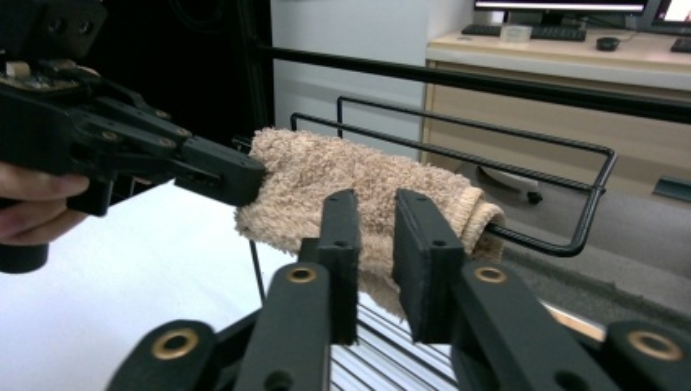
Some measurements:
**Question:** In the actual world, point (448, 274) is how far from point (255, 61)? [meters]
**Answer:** around 1.63 m

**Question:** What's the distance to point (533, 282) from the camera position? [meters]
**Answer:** around 1.28 m

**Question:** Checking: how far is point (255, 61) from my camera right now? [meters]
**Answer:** around 1.53 m

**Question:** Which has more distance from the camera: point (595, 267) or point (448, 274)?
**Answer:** point (595, 267)

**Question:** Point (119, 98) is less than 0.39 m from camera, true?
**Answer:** yes

